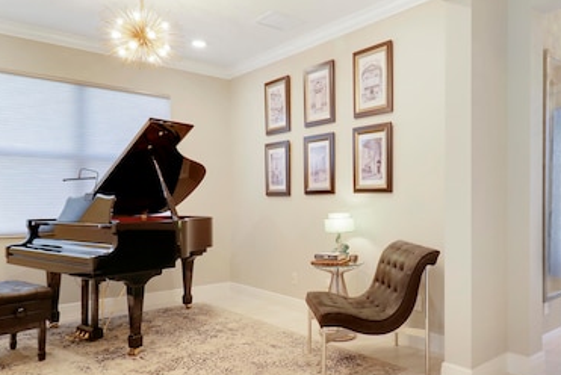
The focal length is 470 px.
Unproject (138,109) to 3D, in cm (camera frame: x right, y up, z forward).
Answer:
(-164, 91, 597)

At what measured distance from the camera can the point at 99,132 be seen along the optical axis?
5.72 m

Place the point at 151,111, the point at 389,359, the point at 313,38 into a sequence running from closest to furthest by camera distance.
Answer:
the point at 389,359, the point at 313,38, the point at 151,111

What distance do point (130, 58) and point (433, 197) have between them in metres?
2.75

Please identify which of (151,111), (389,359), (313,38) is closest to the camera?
(389,359)

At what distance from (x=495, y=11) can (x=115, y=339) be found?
413 cm

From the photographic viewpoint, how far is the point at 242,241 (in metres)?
6.31

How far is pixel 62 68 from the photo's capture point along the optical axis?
18.0 feet

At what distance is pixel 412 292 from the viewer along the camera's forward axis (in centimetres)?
325

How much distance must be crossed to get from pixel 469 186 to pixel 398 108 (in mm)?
1455

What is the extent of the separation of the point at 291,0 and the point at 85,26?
7.36ft

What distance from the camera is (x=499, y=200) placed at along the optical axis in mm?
3066

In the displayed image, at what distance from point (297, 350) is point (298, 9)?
10.1ft

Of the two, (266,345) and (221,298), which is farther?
(221,298)

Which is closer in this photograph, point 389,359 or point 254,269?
point 389,359

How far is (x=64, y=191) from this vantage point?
5.51 m

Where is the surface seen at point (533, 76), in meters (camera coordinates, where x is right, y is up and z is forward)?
(1.73, 0.76, 3.02)

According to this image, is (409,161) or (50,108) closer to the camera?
(409,161)

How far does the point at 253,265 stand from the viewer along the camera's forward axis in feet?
19.9

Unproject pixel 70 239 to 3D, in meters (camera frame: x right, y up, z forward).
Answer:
(-1.79, -0.47, 4.38)

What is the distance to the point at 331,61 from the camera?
4.90 metres

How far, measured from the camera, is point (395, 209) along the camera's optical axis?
413cm

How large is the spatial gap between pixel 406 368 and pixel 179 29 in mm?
3995
